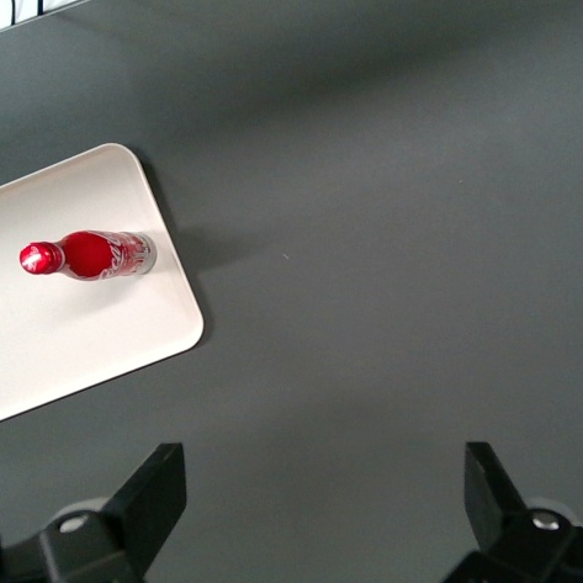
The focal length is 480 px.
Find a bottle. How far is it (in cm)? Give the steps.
Location: (88, 255)
Edge pixels: (88, 231), (88, 280)
Apparent span = 280 - 231 = 49 px
True span ≈ 4.7 cm
Distance = focal length × true span / apparent span = 480 × 4.7 / 49 = 46.0 cm
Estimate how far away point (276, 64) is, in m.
0.558
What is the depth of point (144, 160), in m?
0.566
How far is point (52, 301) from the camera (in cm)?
57.8
